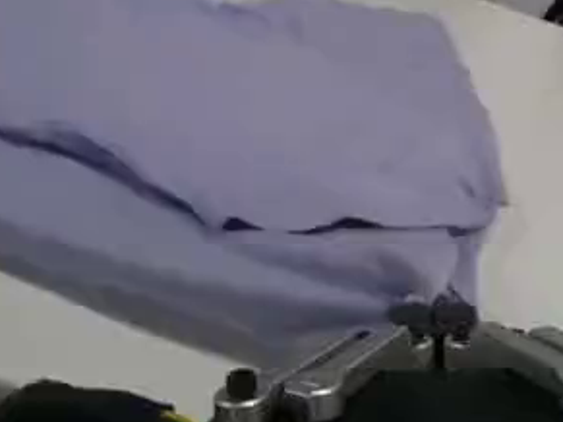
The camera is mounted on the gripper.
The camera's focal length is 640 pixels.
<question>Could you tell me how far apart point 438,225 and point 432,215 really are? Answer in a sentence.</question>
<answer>Point 438,225 and point 432,215 sit about 0.8cm from each other.</answer>
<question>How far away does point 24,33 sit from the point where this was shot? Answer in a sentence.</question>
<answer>Point 24,33 is at a depth of 44.7cm.</answer>
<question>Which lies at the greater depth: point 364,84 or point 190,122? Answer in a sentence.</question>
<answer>Out of point 364,84 and point 190,122, the one further from the camera is point 364,84.</answer>
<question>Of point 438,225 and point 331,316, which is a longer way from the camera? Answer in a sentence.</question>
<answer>Between point 438,225 and point 331,316, the greater distance from the camera belongs to point 438,225.</answer>
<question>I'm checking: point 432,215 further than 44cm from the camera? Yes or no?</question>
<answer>no</answer>
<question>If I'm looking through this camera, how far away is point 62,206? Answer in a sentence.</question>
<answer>Point 62,206 has a depth from the camera of 32.7cm.</answer>
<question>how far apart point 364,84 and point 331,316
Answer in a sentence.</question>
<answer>Taking depth into account, point 364,84 and point 331,316 are 22.1cm apart.</answer>
